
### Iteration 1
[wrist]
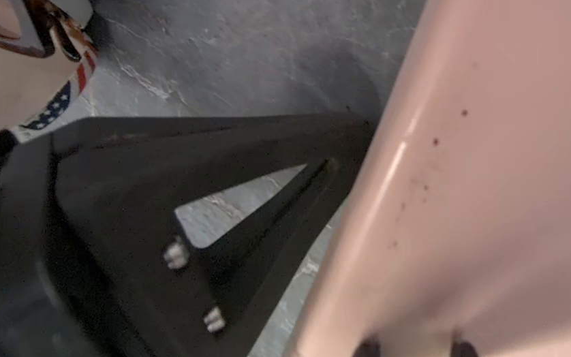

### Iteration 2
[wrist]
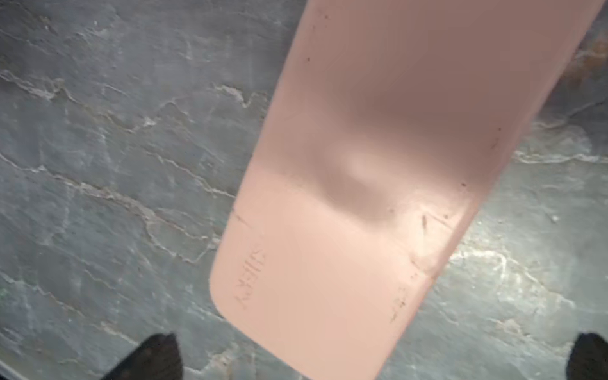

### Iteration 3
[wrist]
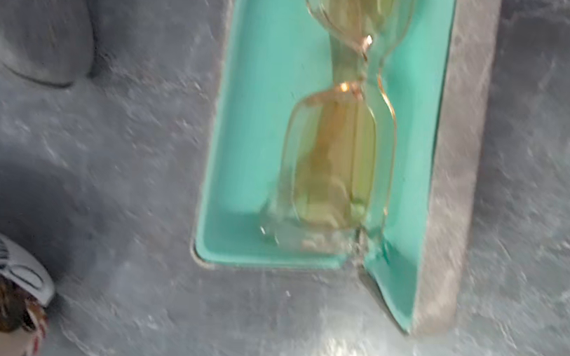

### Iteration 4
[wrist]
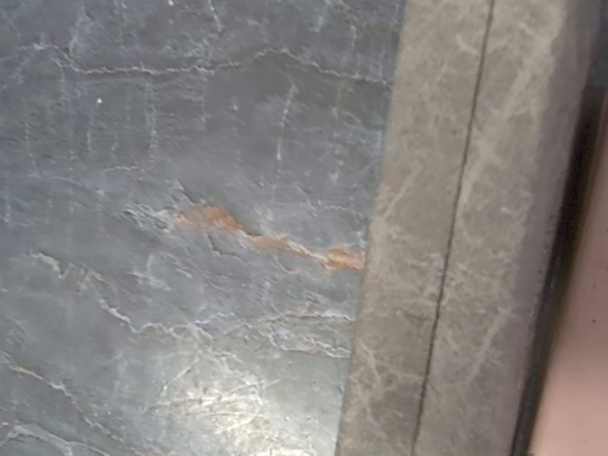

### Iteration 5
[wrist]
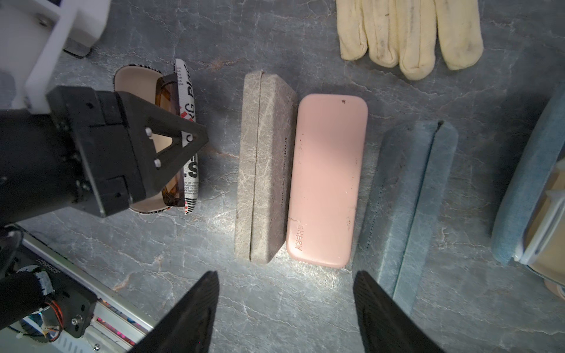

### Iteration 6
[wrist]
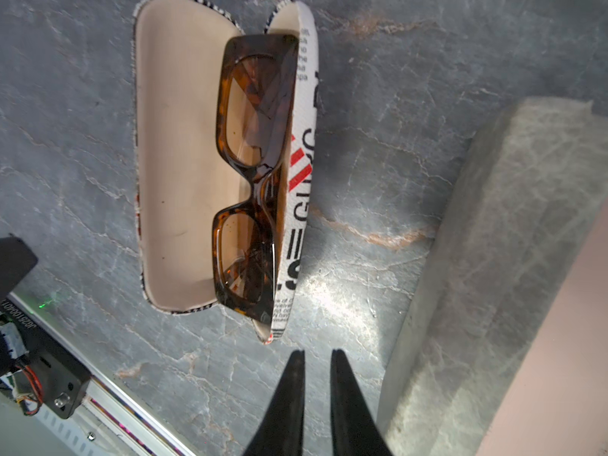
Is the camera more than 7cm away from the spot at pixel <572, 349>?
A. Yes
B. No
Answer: A
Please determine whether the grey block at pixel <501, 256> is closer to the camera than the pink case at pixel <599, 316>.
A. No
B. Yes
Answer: B
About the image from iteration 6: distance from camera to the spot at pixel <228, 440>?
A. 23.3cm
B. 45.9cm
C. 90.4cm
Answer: A
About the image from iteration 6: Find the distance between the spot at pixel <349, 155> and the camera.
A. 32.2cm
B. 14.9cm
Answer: B
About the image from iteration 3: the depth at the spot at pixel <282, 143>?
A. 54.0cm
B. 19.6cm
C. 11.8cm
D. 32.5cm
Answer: B
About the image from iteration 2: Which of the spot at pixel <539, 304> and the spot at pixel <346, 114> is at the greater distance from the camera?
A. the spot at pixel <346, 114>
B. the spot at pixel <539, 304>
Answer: B
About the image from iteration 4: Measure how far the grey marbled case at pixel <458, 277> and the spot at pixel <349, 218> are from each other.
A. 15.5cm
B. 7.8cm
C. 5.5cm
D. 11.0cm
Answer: B
